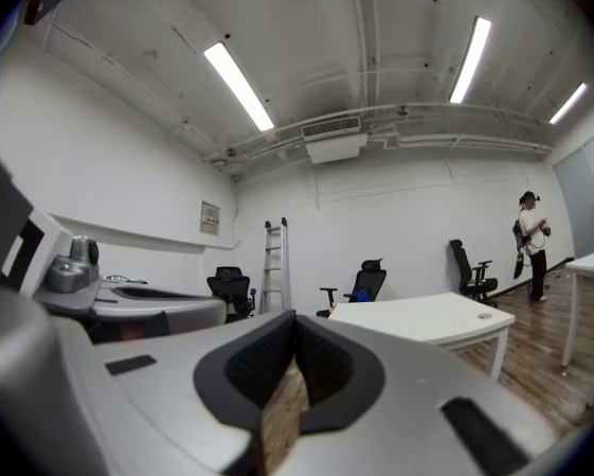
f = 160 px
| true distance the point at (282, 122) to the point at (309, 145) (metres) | 0.71 |
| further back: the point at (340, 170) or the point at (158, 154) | point at (340, 170) |
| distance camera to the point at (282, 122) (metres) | 2.34 |
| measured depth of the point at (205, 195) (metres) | 2.53 |
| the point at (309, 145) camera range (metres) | 2.24 |
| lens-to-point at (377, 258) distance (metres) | 2.37 |
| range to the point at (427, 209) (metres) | 2.20 |
